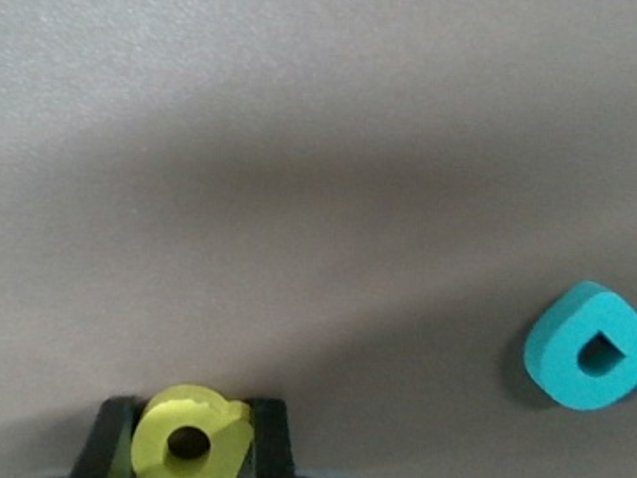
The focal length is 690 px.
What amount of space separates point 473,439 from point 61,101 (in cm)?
12.2

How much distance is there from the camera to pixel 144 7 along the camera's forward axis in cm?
14.0

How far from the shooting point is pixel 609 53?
154 millimetres

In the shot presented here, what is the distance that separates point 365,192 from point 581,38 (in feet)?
0.187

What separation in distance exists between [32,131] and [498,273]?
108 mm

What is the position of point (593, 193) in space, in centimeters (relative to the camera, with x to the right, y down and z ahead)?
(6.0, -1.0, 16.0)

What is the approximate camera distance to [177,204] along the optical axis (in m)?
0.149

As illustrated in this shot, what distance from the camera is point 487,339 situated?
16.5cm

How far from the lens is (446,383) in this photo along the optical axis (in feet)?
0.545

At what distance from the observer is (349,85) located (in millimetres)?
148

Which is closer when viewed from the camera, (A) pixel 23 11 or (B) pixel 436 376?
(A) pixel 23 11

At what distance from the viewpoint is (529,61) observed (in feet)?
0.498

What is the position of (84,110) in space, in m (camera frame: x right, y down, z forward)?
(-0.051, -0.028, 0.143)

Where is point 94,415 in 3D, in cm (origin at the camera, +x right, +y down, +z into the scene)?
(-5.2, 4.1, 15.8)

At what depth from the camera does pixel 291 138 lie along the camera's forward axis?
0.149 m

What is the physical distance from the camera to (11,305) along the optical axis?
0.492ft

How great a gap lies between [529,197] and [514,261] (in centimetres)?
1.5

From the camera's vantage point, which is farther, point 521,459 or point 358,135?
point 521,459

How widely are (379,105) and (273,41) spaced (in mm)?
27

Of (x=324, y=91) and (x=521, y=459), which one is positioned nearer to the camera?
(x=324, y=91)

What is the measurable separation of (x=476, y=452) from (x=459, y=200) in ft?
0.196
